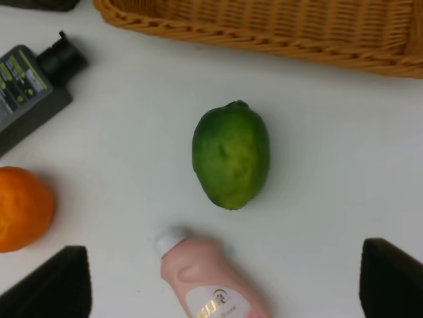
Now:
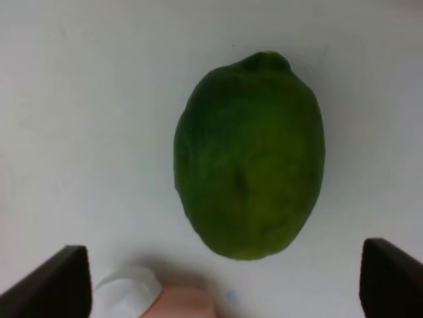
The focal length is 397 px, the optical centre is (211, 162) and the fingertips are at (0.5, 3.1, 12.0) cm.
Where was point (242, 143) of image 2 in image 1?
[221, 131]
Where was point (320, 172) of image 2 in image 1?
[266, 154]
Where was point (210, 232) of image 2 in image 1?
[210, 184]
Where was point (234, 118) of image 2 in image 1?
[217, 120]
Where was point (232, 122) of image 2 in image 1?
[216, 122]
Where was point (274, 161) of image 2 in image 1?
[237, 139]
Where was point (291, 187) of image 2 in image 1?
[247, 152]
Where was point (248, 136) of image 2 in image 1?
[224, 128]
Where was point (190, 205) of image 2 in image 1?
[199, 168]
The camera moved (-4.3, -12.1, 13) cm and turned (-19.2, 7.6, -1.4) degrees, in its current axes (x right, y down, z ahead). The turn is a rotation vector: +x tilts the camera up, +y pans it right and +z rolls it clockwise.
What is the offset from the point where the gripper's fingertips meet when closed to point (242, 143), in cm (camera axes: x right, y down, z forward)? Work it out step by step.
In image 1: (221, 131)
Lens distortion: small
Corrected for the turn = (221, 131) rotated by (19.2, -7.6, 1.4) degrees = (169, -13)
Parallax in y = -13 - 143 = -156 px
Pixels from centre = -13 - 162 = -175 px
Depth = (focal length * move down - pixels from centre * move ahead) / parallax = (397 * (-12.1) - (-175) * 13) / (-156) = (-4803.7 - (-2275)) / (-156) = -2528.7 / (-156) = 16.2 cm
Right of the camera = (x - centre x) * depth / focal length = (242 - 211) * 16.2 / 397 = 1.3 cm
Down from the camera = (y - centre y) * depth / focal length = (143 - 162) * 16.2 / 397 = -0.8 cm
Offset = (right, down, depth) - fingertips = (1.3, -0.8, 16.2) - (0.5, 3.1, 12.0) = (0.8, -3.9, 4.2) cm
Between the fingers? no
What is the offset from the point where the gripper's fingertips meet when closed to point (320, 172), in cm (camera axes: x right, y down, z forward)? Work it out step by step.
In image 1: (266, 154)
Lens distortion: small
Corrected for the turn = (266, 154) rotated by (19.2, -7.6, 1.4) degrees = (216, 16)
Parallax in y = 16 - 172 = -156 px
Pixels from centre = 16 - 162 = -146 px
Depth = (focal length * move down - pixels from centre * move ahead) / parallax = (397 * (-12.1) - (-146) * 13) / (-156) = (-4803.7 - (-1898)) / (-156) = -2905.7 / (-156) = 18.6 cm
Right of the camera = (x - centre x) * depth / focal length = (320 - 211) * 18.6 / 397 = 5.1 cm
Down from the camera = (y - centre y) * depth / focal length = (172 - 162) * 18.6 / 397 = 0.5 cm
Offset = (right, down, depth) - fingertips = (5.1, 0.5, 18.6) - (0.5, 3.1, 12.0) = (4.6, -2.6, 6.6) cm
Between the fingers? no
